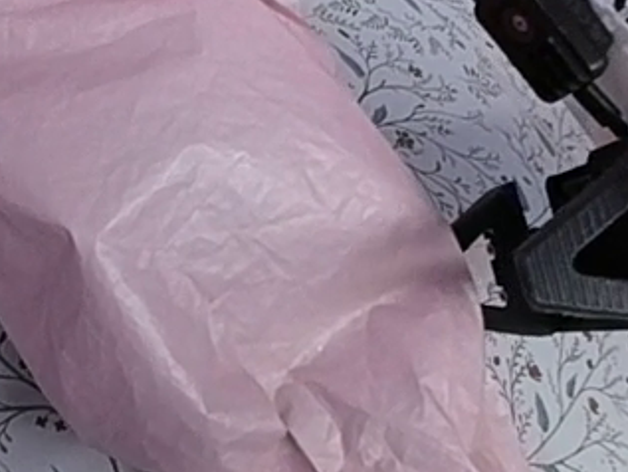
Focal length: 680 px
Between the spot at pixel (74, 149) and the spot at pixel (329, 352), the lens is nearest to the spot at pixel (74, 149).
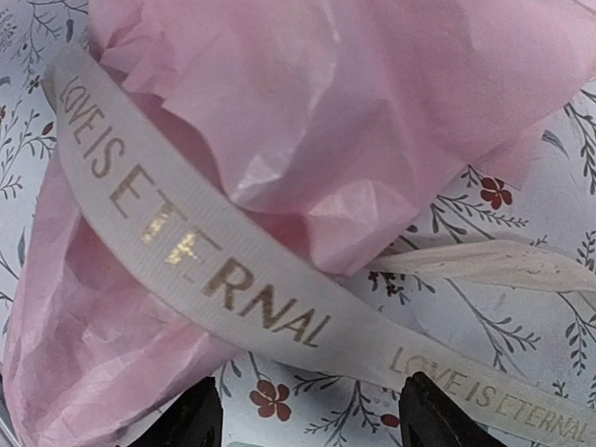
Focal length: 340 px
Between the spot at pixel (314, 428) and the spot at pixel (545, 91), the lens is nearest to the spot at pixel (545, 91).
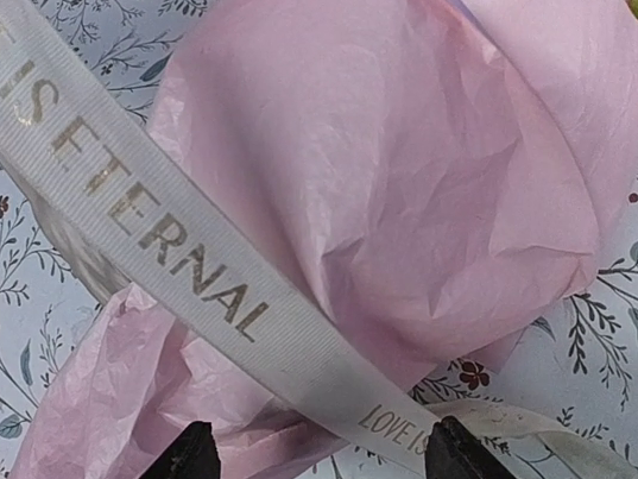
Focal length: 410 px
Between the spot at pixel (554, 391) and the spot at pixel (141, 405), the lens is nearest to the spot at pixel (141, 405).
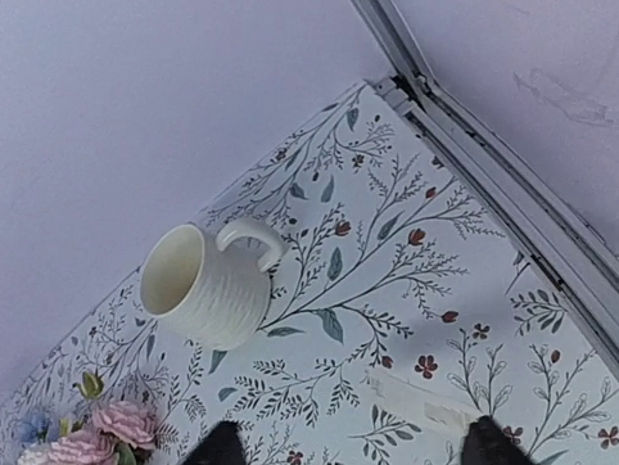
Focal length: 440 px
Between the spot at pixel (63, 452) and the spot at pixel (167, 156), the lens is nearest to the spot at pixel (63, 452).
